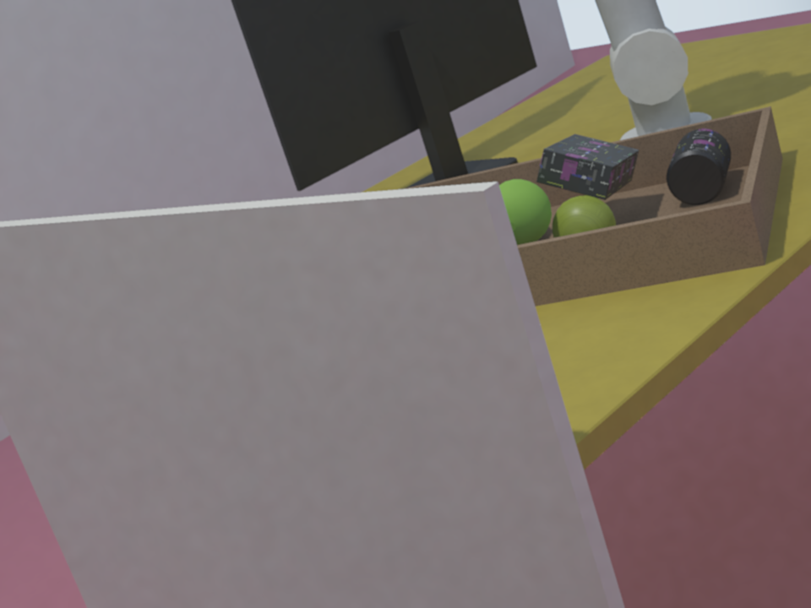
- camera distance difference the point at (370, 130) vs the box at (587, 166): 1.6 feet
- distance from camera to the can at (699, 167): 5.5 feet
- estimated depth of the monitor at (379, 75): 6.9 feet
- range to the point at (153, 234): 4.7 feet
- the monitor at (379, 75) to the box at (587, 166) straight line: 1.9 feet
